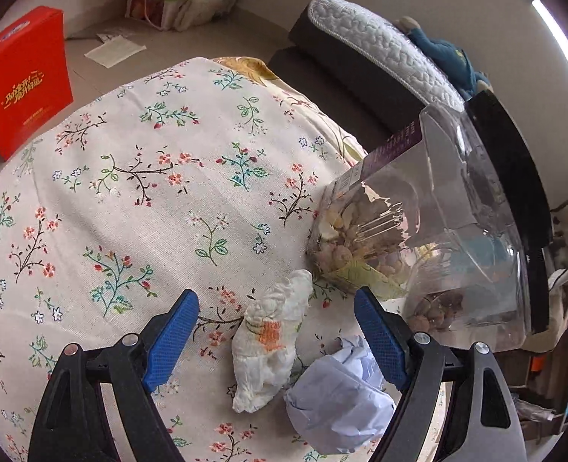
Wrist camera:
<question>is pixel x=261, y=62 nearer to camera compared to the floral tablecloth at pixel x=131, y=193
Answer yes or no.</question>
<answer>No.</answer>
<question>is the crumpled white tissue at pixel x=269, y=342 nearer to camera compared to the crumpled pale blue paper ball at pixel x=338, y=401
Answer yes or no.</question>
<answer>No.</answer>
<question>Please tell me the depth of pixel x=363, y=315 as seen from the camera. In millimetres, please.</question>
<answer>105 millimetres.</answer>
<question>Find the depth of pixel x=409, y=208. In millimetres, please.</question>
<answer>103 millimetres.</answer>
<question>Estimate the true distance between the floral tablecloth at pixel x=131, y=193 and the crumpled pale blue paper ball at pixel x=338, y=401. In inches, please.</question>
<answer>7.0 inches.</answer>
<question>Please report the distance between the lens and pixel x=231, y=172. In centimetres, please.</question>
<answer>17.0 centimetres.</answer>
